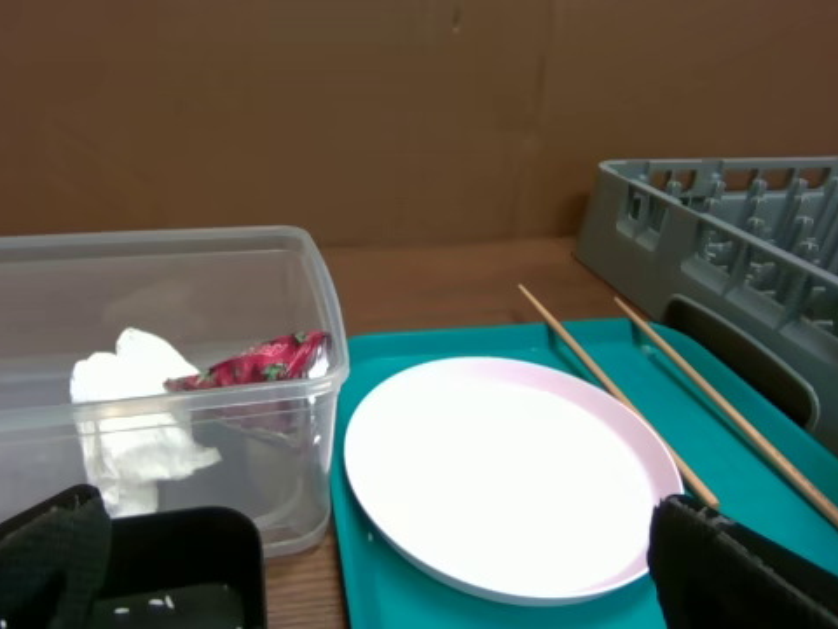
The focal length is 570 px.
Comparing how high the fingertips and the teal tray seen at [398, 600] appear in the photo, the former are higher.
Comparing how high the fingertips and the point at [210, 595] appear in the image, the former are higher.
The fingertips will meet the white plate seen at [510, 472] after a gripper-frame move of 2.9 in right, 6.1 in down and 7.4 in forward.
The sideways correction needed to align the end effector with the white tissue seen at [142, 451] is 4.0 in left.
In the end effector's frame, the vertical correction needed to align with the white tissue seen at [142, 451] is 3.3 in down.
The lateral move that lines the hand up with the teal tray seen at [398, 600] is 0.3 in right.
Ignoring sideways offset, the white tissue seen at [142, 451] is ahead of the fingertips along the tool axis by 4.6 in.
